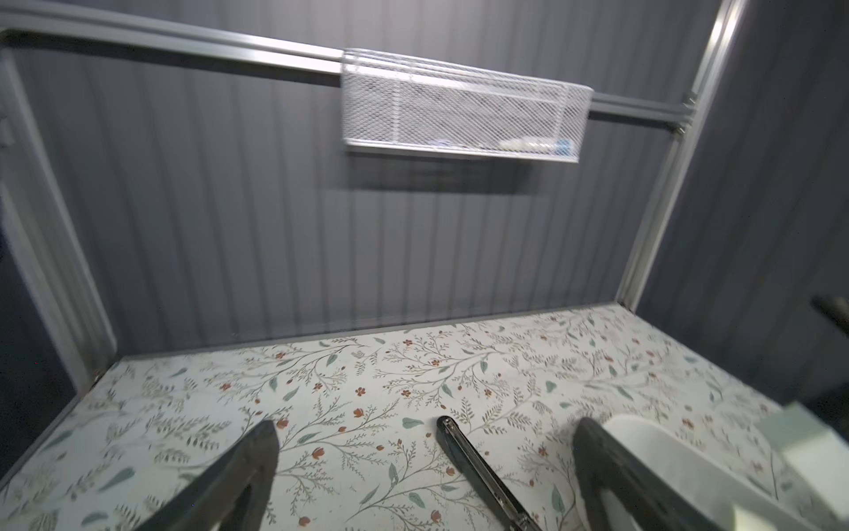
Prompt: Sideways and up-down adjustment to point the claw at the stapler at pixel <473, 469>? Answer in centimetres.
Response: Right 6.2 cm / down 28.1 cm.

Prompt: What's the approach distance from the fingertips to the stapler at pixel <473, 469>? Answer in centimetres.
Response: ~15.8 cm.

